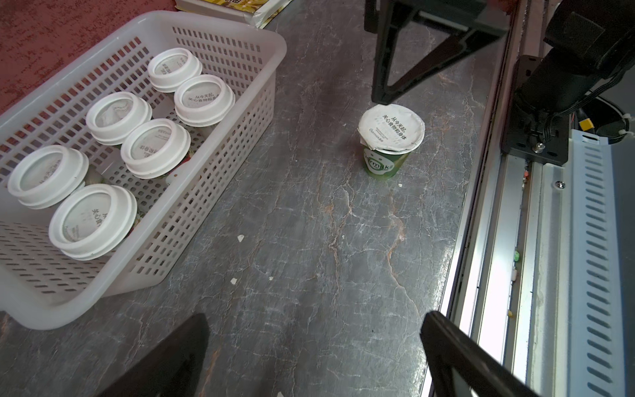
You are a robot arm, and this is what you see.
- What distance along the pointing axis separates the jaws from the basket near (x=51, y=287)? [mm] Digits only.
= 70
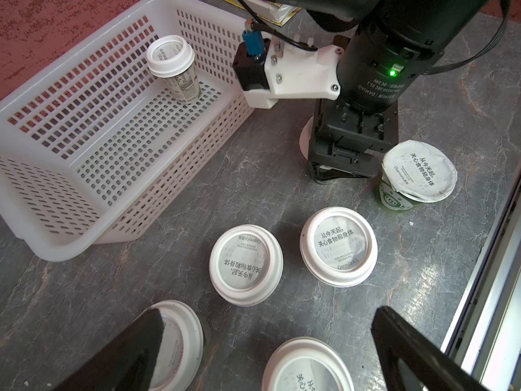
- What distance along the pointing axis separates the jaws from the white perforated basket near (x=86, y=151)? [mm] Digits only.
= 299
